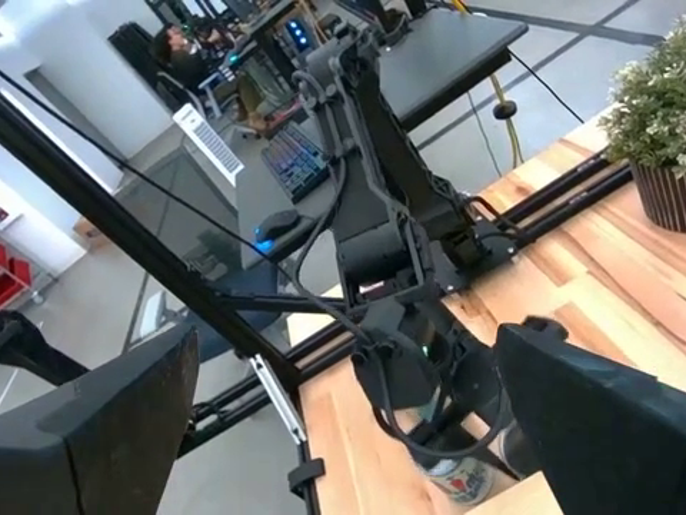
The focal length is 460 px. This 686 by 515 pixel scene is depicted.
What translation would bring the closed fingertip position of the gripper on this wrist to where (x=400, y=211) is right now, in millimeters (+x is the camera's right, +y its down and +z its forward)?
(47, -59, 297)

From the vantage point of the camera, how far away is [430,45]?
1.165 m

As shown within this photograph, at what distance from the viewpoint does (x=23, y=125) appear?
0.505 metres

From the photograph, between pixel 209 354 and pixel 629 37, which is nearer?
pixel 209 354

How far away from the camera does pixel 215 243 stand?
2.128m

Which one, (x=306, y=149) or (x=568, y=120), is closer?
(x=306, y=149)

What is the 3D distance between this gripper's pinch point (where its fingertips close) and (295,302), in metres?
0.594

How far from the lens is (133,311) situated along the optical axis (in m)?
3.403

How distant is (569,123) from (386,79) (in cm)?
146.1

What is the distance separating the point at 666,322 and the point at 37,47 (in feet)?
18.861

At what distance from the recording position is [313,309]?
71.3 cm

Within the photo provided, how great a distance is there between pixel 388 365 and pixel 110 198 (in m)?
0.429

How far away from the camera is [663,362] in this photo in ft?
1.722

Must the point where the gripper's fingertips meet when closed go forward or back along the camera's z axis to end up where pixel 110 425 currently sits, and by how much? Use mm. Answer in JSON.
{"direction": "back", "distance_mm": 45}

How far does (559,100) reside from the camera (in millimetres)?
2401

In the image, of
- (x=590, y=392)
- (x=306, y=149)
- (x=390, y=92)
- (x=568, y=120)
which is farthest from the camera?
(x=568, y=120)

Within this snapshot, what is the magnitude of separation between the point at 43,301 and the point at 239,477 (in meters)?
5.170

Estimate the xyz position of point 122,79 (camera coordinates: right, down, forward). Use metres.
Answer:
(-2.361, -1.904, 4.788)

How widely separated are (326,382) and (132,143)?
5186mm

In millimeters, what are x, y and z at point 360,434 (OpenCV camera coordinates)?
(25, 252, 665)

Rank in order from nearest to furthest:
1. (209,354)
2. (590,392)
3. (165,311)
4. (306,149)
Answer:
1. (590,392)
2. (306,149)
3. (209,354)
4. (165,311)

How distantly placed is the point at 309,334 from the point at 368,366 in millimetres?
518

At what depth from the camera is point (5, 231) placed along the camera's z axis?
4541 mm

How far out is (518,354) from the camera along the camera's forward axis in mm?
100

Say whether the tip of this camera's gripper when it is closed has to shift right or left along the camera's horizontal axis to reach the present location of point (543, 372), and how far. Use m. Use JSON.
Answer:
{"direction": "right", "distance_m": 0.036}

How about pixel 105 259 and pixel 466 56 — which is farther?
pixel 105 259

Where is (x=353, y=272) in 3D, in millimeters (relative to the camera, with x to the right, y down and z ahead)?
(9, 13, 414)
